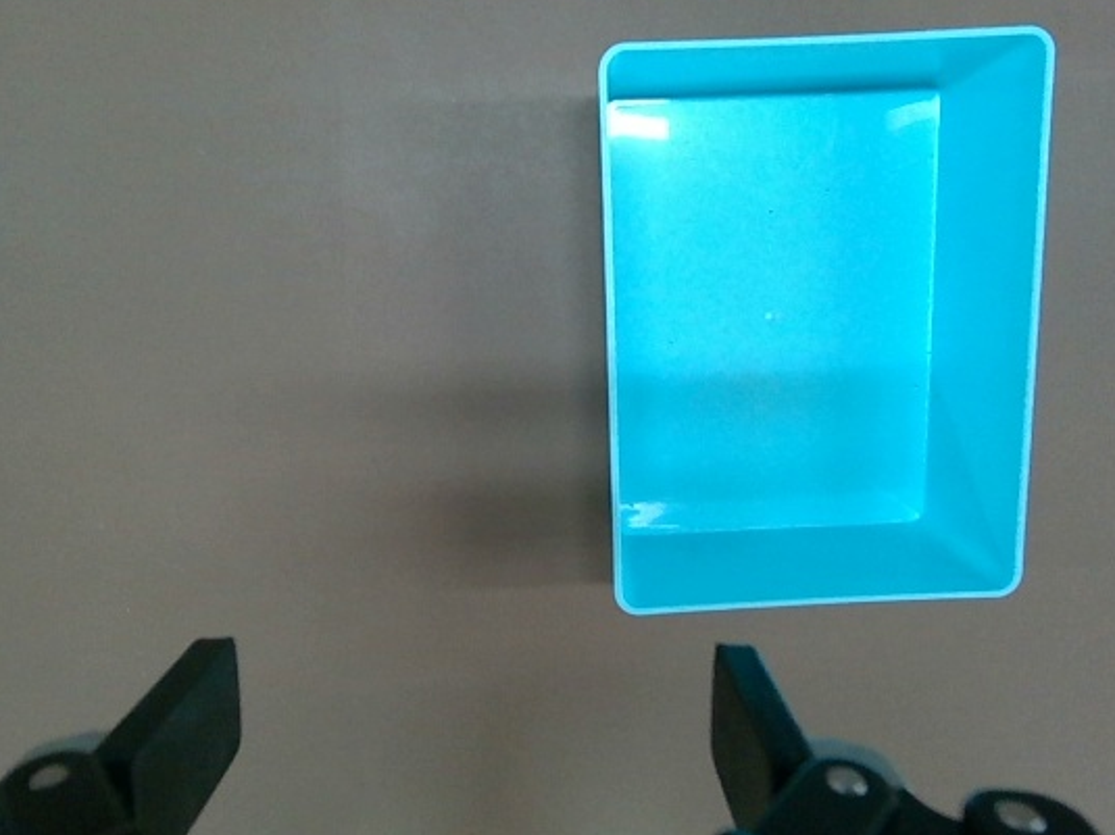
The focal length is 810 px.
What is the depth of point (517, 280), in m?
0.541
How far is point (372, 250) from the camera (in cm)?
53.7
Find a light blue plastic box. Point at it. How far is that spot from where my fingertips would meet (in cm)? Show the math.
Where the fingertips would meet: at (483, 665), depth: about 16.4 cm
Light blue plastic box: at (990, 315), depth: about 48.5 cm
Ahead = object depth - fingertip depth = 48.5 - 16.4 = 32.1 cm
Right of the fingertips: about 28.6 cm
Down from the fingertips: about -9.4 cm
Distance = sqrt(ahead^2 + right^2 + down^2) = sqrt(32.1^2 + 28.6^2 + (-9.4)^2) = 44.0 cm
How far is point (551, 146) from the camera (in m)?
0.527
